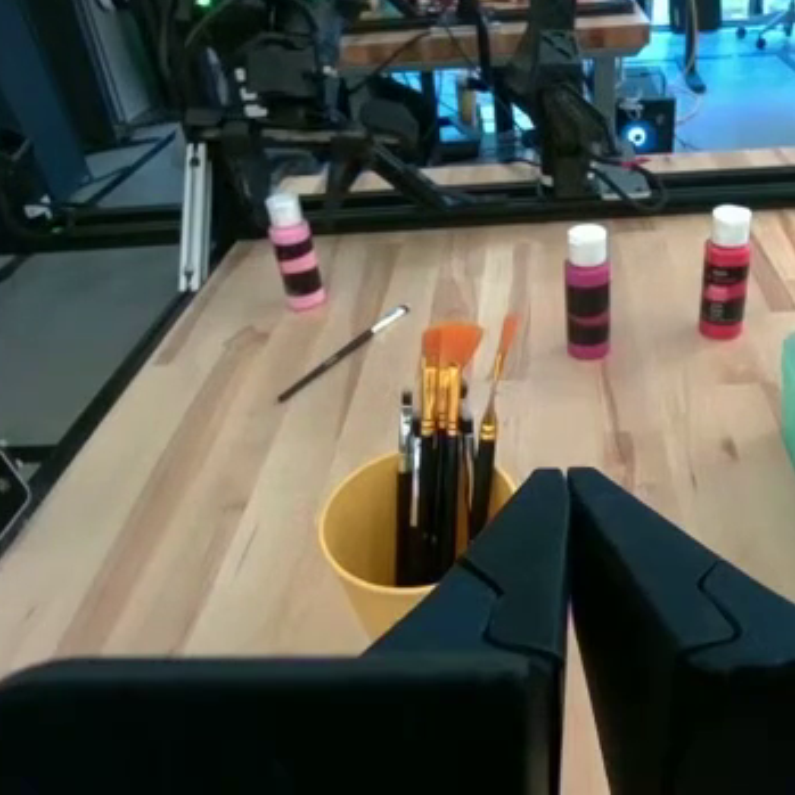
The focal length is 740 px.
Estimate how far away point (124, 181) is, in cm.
332.5
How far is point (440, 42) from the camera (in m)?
1.614
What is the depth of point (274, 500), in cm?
46.0
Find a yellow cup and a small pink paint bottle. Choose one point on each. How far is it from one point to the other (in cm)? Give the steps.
Yellow cup: at (358, 513), depth ≈ 32.2 cm
Small pink paint bottle: at (292, 240), depth ≈ 62.3 cm
Difference in the image plane ≈ 21.0 cm
Depth difference = 62.3 − 32.2 = 30.1 cm
Total distance = √(difference in the image plane² + depth difference²) = √(21.0² + 30.1²) = 36.7 cm
